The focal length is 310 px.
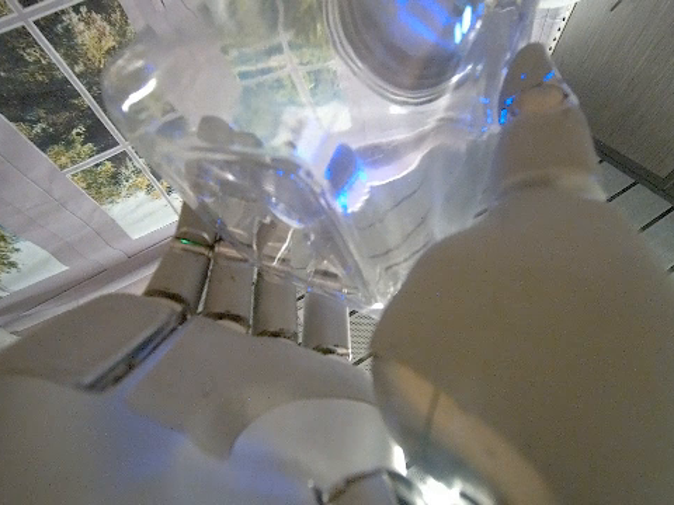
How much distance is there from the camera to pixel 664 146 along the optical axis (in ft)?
5.436

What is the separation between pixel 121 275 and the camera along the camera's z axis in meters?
0.766

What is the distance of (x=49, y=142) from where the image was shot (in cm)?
51.0

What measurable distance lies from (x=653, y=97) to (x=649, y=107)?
4.6 cm

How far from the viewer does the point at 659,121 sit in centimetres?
160.7

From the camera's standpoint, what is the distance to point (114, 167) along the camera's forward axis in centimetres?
58.8

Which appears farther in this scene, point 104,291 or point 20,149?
point 104,291

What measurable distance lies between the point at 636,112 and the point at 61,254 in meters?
2.417

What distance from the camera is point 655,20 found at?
142.1 centimetres

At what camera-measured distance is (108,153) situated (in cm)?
56.5

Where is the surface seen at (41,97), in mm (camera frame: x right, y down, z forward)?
(-451, -218, 468)

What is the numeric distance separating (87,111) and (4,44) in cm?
11.1

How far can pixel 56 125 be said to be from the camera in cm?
50.0

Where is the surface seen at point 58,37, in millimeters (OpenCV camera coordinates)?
(-393, -280, 435)

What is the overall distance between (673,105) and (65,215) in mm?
2335

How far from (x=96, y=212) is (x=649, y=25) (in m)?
2.179

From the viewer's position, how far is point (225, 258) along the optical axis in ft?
0.364

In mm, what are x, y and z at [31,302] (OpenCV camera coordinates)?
(-708, 107, 696)

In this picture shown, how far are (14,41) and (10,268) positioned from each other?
0.430 meters
